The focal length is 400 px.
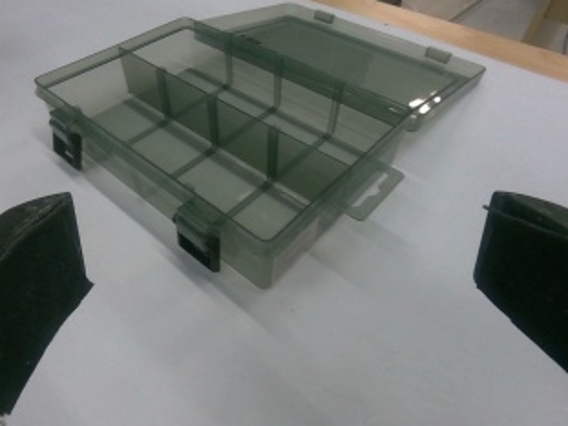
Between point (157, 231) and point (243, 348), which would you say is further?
point (157, 231)

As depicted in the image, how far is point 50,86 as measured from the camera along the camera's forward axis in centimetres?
24.0

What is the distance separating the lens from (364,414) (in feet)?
0.528

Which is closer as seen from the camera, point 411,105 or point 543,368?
point 543,368

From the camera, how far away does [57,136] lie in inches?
9.17

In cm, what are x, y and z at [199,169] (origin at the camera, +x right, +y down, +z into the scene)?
(-5.4, -2.8, 24.9)

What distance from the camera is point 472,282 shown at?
0.206m

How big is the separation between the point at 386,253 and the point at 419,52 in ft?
0.727

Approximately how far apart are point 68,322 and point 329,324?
0.122 meters

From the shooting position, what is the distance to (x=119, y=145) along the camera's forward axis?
0.669 ft

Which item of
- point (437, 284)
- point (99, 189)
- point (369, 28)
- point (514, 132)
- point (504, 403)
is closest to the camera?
point (504, 403)

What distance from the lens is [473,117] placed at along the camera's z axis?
0.304 m

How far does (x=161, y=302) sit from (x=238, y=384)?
5.4 centimetres

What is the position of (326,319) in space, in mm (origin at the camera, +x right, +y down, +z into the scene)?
(19, 50, 188)

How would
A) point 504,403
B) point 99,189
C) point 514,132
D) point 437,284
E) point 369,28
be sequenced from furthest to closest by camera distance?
1. point 369,28
2. point 514,132
3. point 99,189
4. point 437,284
5. point 504,403

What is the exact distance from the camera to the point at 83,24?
15.49 inches

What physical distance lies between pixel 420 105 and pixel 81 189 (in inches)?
9.52

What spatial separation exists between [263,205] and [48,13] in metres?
0.372

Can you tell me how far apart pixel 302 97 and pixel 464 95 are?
0.448ft

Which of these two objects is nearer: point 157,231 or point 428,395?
point 428,395

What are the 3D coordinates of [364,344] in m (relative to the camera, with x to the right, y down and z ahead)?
(0.035, 0.059, 0.181)

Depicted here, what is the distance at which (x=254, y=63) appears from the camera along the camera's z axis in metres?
0.289

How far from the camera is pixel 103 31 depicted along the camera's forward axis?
383 millimetres
